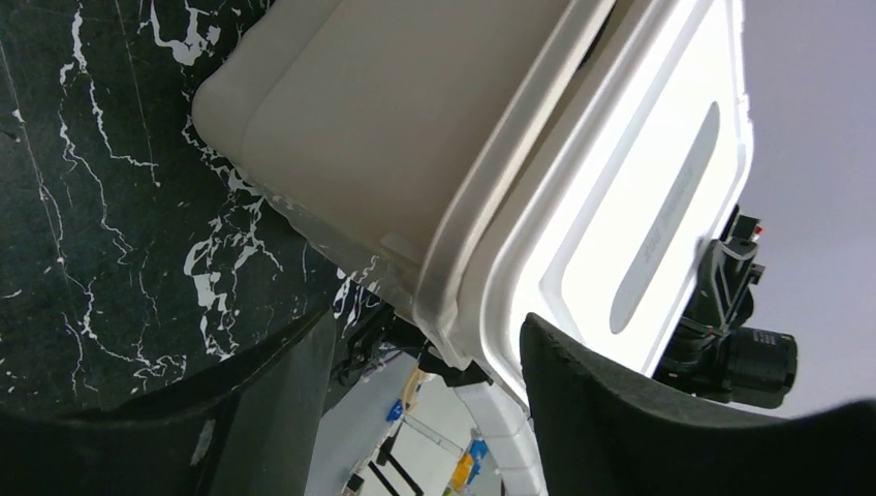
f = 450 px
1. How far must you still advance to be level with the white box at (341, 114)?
About 0.059 metres.
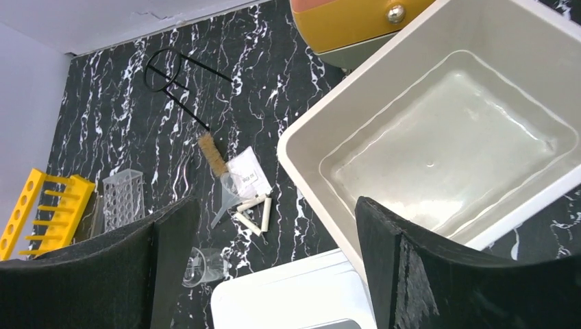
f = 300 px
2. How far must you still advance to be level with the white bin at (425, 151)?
About 0.200 metres.
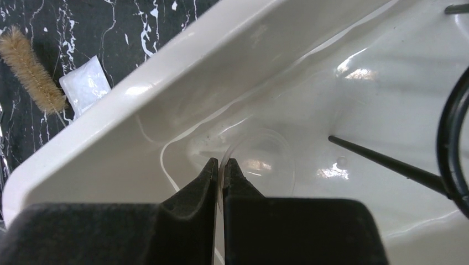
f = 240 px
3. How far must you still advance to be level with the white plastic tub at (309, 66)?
About 0.082 metres.
